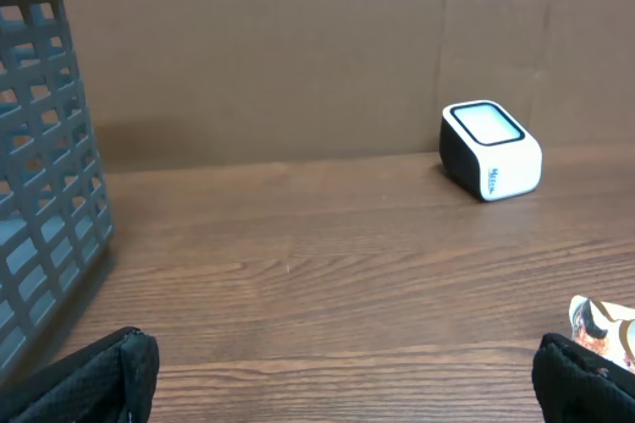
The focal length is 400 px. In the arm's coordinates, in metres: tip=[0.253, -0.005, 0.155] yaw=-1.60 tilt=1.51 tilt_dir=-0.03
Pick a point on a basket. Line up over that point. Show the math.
Basket: pixel (28, 204)
Spot straight below the gripper: below the picture
Error right in the picture ≈ -0.212 m
Error up in the picture ≈ 0.167 m
Picture right, in the arm's axes = (cos(yaw), sin(yaw)) = (cos(-1.60), sin(-1.60)) = (-0.029, -1.000)
Picture up, in the arm's axes = (-sin(yaw), cos(yaw)) = (1.000, -0.029)
Move = error right × picture right + error up × picture up = -0.212 × (-0.029, -1.000) + 0.167 × (1.000, -0.029) = (0.173, 0.207) m
Goal = tip + move = (0.253, -0.005) + (0.173, 0.207) = (0.426, 0.202) m
Length of the move = √(0.173² + 0.207²) = 0.270 m
Lined up before moving (within 0.02 m)? 0.270 ≥ 0.02, so no
